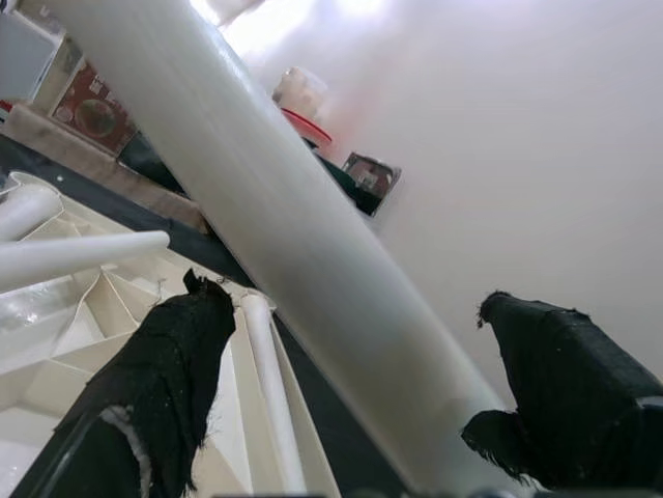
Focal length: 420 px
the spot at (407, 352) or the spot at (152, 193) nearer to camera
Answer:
spot at (407, 352)
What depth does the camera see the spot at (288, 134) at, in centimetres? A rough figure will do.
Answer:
11
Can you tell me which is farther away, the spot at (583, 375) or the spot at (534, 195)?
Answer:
spot at (534, 195)
